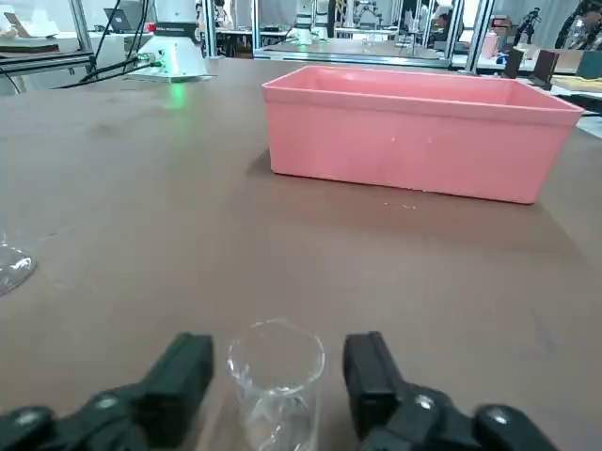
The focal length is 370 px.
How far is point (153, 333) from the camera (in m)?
0.214
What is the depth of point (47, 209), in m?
0.343
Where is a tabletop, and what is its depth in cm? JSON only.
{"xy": [151, 236], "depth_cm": 30.9}
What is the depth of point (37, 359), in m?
0.195
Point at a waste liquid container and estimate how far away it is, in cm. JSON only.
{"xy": [414, 141], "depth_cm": 38.1}
